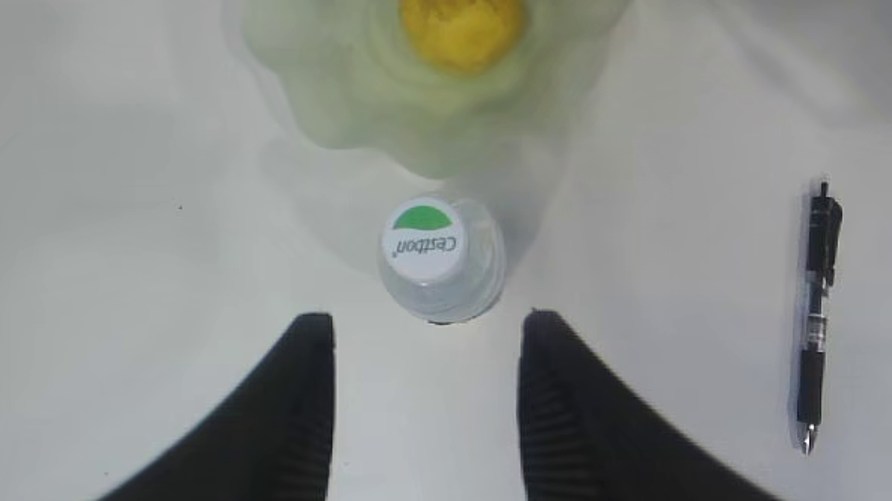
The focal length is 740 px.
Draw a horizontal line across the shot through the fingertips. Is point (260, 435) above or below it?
below
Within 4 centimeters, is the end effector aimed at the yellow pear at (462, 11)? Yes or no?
yes
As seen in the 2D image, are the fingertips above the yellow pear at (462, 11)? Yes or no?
no
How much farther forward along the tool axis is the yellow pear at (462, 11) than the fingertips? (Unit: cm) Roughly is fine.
31 centimeters
